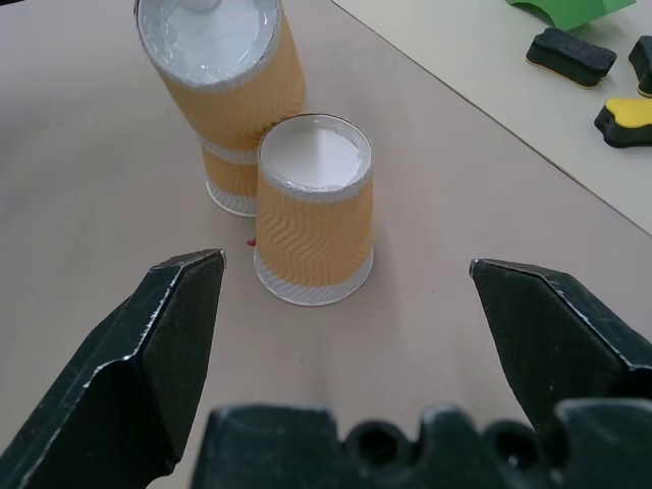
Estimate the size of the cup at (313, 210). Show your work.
Real size ≈ 10.4 cm
Endpoints: (313, 114), (313, 305)
Apparent size = 305 - 114 = 191 px
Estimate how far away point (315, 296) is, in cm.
22.8
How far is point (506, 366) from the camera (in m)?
0.09
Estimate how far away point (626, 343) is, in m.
0.06
